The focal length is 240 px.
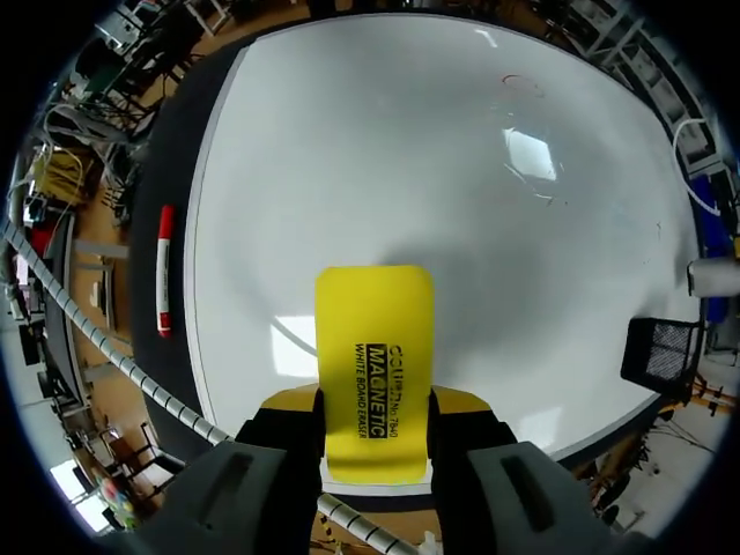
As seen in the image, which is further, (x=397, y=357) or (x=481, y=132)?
(x=481, y=132)

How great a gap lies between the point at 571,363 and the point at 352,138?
0.28m

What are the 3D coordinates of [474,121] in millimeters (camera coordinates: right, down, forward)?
(89, -145, 172)

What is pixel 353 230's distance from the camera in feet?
0.58

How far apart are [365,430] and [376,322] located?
0.05 m

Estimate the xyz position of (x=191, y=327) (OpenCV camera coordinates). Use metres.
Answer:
(-0.180, 0.044, 0.185)

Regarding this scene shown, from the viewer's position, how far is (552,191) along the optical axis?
16.6 cm

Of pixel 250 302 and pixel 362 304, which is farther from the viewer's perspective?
pixel 250 302

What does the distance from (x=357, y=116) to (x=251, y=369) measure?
0.783ft

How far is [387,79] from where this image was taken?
17.8 centimetres

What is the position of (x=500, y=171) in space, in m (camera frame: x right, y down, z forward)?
(0.104, -0.093, 0.170)

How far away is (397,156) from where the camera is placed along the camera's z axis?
0.17 meters

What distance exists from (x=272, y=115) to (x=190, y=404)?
1.055 ft

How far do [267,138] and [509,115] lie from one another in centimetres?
23.4

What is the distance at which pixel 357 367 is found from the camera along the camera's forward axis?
0.293ft

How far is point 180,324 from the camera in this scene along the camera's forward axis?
0.19 m

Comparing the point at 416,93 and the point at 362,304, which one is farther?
the point at 416,93

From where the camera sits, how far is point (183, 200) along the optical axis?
0.639ft

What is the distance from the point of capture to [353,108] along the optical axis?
0.18 metres

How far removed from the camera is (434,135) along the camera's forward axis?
0.17 meters

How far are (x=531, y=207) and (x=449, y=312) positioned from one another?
4.52 inches
